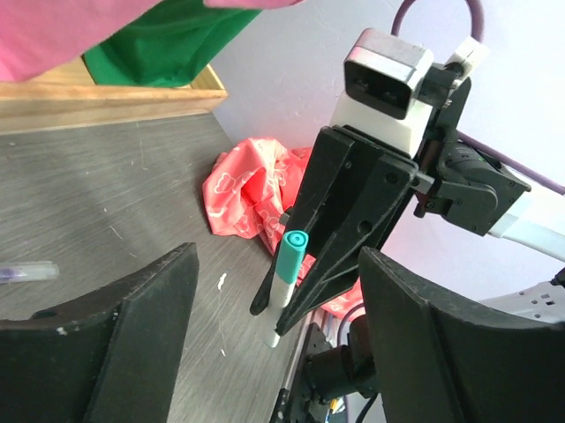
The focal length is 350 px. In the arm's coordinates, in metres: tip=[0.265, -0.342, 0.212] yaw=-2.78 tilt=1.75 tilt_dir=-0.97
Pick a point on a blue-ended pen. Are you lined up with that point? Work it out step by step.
Blue-ended pen: at (295, 240)
Going straight down, the gripper lands at: (29, 397)
Error right in the image: about 0.008 m
Error up in the image: about 0.014 m
Image right, in the arm's axes = (cos(yaw), sin(yaw)) = (cos(-2.78), sin(-2.78)) = (-0.935, -0.354)
Image up, in the arm's axes = (-sin(yaw), cos(yaw)) = (0.354, -0.935)
Move = error right * image right + error up * image up = 0.008 * (-0.935, -0.354) + 0.014 * (0.354, -0.935) = (-0.003, -0.016) m
New position = tip + move = (0.265, -0.342) + (-0.003, -0.016) = (0.262, -0.358) m
Distance to move = sqrt((-0.003)^2 + (-0.016)^2) = 0.016 m
Lined up (within 0.02 m)? 0.016 < 0.02, so yes
